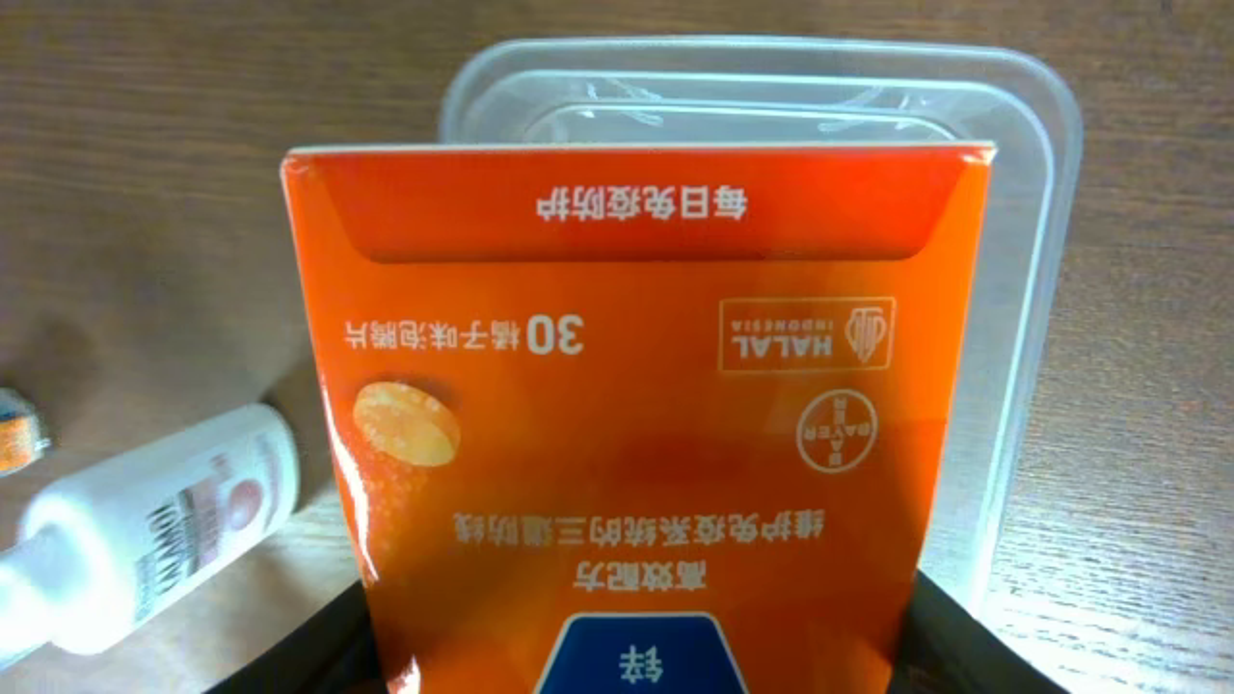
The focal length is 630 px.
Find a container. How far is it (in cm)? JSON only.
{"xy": [675, 87], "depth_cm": 22.6}
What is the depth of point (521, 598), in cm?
6.7
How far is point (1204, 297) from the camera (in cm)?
20.8
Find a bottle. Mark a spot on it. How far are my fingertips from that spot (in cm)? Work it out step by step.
Where the fingertips would meet: at (610, 574), depth ≈ 9.5 cm
Bottle: at (135, 529), depth ≈ 20.9 cm
Forward = object depth − fingertip depth = 20.9 − 9.5 = 11.4 cm
Right of the fingertips ≈ -16.0 cm
Down from the fingertips ≈ 2.7 cm
Total distance = √(forward² + right² + down²) = √(11.4² + (-16.0)² + 2.7²) = 19.8 cm
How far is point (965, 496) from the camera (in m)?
0.236
